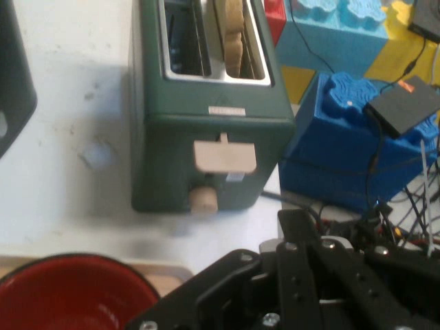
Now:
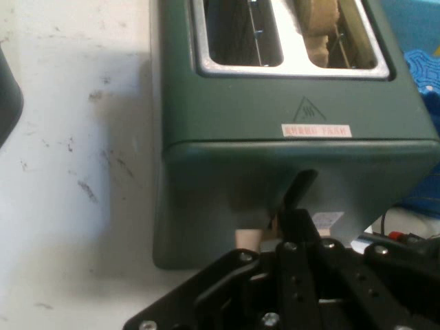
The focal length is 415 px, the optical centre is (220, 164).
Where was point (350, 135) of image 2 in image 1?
[244, 114]
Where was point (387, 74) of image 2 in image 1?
[269, 83]
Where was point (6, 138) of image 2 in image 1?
[26, 123]
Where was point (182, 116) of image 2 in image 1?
[154, 101]
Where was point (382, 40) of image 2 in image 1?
[270, 64]
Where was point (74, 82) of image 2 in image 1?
[73, 86]
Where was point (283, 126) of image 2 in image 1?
[209, 107]
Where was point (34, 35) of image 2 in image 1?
[42, 51]
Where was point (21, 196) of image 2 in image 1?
[38, 162]
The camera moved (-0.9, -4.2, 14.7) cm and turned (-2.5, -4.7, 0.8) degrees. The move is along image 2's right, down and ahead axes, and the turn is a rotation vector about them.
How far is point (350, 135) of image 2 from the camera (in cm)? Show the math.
Same point in image 1: (244, 114)
Lens distortion: small
Corrected for the turn = (244, 114) rotated by (2.5, 4.7, -0.8) degrees = (278, 94)
Parallax in x = 278 - 350 = -72 px
Pixels from centre = 278 - 220 = 58 px
Depth = (focal length * move right - pixels from centre * move ahead) / parallax = (415 * (-0.9) - 58 * 14.7) / (-72) = (-373.5 - 852.6) / (-72) = -1226.1 / (-72) = 17.0 cm
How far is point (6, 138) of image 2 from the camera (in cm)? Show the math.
Same point in image 1: (26, 123)
Lens distortion: small
Corrected for the turn = (26, 123) rotated by (2.5, 4.7, -0.8) degrees = (65, 109)
Parallax in x = 65 - 6 = 59 px
Pixels from centre = 65 - 220 = -155 px
Depth = (focal length * move right - pixels from centre * move ahead) / parallax = (415 * (-0.9) - (-155) * 14.7) / 59 = (-373.5 - (-2278.5)) / 59 = 1905 / 59 = 32.3 cm
